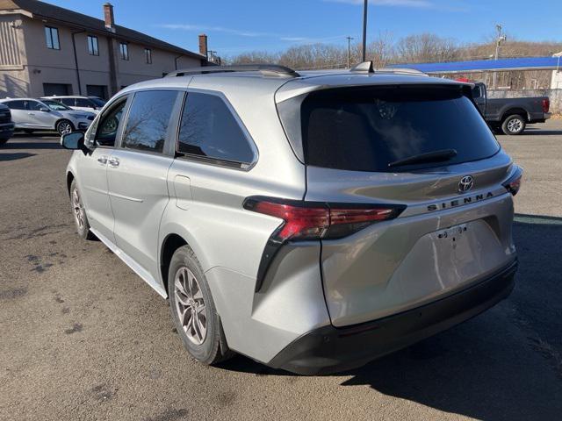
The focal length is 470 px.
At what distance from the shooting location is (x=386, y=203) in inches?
89.3

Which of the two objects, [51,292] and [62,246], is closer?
[51,292]

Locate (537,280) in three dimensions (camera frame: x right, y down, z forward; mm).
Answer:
(2364, 642, 4332)

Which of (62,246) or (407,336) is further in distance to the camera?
(62,246)

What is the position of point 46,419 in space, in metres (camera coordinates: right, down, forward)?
(-1.32, 1.18, 2.65)

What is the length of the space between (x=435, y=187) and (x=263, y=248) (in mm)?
938

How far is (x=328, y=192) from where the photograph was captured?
221cm

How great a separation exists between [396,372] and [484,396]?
53 cm

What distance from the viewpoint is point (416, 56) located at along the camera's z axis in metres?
68.4

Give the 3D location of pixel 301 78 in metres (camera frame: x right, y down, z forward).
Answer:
(0.11, -0.73, 2.61)

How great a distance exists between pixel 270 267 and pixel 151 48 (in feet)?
147

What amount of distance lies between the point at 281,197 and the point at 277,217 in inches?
3.7

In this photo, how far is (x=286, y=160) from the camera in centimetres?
232

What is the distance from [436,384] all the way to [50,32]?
109 feet

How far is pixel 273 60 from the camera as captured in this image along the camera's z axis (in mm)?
57750

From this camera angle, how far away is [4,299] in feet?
13.7

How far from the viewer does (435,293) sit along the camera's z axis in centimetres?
253

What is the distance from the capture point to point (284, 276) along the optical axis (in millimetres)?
2264

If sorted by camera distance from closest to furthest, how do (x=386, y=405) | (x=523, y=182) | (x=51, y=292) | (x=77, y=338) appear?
(x=386, y=405), (x=77, y=338), (x=51, y=292), (x=523, y=182)

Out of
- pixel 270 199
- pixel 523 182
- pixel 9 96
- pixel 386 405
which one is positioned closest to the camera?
pixel 270 199

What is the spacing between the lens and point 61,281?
4539mm

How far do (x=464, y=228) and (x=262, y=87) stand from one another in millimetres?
1376

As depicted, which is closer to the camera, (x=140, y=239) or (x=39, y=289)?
(x=140, y=239)
